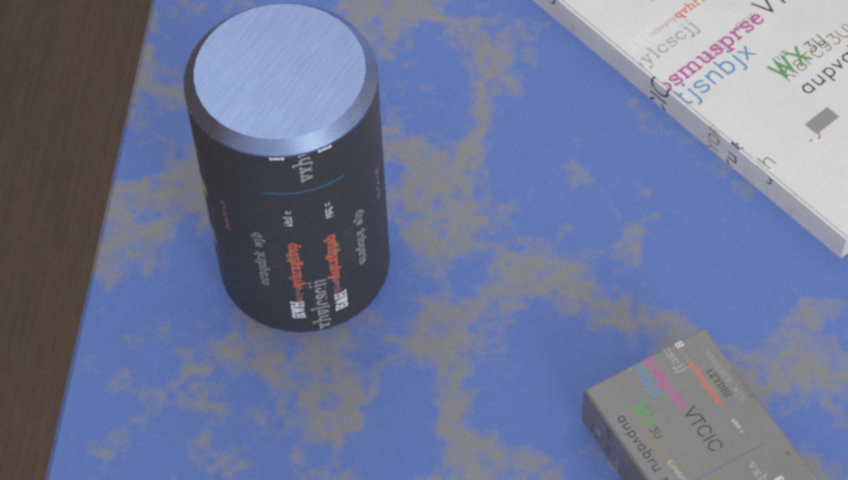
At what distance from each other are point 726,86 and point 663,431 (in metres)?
0.165

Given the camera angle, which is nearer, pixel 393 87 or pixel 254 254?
pixel 254 254

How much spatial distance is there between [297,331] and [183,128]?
0.368 feet

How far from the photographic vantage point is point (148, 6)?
188.3 cm

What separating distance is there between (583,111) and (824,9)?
10.9 centimetres

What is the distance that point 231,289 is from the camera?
73.8cm

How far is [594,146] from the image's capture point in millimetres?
789

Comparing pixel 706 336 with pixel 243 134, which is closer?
pixel 243 134

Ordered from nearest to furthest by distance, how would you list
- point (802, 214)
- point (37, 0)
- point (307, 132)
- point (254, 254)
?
point (307, 132) < point (254, 254) < point (802, 214) < point (37, 0)

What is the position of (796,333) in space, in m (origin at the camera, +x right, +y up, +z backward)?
(0.141, -0.035, -0.739)

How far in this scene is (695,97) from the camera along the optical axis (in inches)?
30.89

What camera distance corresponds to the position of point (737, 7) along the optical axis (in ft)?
2.657

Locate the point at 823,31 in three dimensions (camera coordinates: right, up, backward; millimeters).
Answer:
(164, 86, -802)

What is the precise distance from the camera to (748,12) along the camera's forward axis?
0.808 m

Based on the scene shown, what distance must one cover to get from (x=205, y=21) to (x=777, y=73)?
240 mm

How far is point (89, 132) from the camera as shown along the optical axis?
1.685 m

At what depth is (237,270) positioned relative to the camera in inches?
28.25

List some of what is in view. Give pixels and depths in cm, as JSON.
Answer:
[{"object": "can", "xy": [291, 163], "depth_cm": 64.8}]
